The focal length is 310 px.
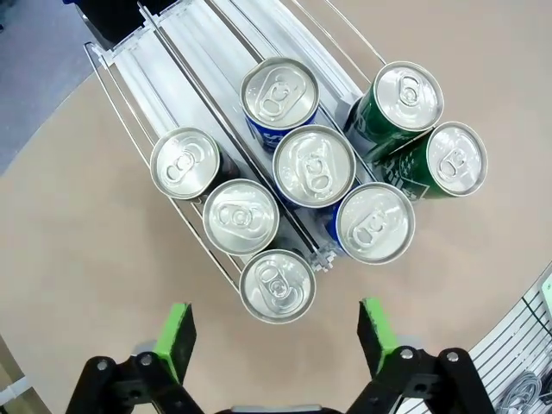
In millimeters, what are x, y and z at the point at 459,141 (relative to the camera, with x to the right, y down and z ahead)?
(126, -47, 186)

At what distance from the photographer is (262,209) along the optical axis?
0.678 feet

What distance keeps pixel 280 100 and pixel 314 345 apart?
0.266 m

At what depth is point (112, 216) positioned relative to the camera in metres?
0.337

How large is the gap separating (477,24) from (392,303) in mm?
405

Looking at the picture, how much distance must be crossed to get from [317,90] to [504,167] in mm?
296

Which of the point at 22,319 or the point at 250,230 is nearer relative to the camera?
the point at 250,230

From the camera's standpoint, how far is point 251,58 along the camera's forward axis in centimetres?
33.0

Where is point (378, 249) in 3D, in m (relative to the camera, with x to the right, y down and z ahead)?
(0.064, 0.025, 0.187)

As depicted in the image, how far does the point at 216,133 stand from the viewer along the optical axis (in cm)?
33.0

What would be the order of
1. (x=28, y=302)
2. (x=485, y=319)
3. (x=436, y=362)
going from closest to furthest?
(x=436, y=362), (x=485, y=319), (x=28, y=302)

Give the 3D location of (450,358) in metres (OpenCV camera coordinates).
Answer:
(0.060, 0.052, 0.087)

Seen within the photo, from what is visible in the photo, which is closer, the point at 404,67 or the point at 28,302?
the point at 404,67

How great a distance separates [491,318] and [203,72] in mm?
476

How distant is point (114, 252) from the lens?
0.337 meters

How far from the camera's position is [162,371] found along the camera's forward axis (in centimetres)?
9.4

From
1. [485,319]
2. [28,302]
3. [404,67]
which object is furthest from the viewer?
[28,302]

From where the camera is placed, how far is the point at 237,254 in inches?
8.15

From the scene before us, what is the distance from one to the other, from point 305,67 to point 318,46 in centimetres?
16.9

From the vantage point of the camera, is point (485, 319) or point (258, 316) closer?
point (258, 316)

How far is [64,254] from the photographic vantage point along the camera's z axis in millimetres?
340

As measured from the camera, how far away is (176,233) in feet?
1.098
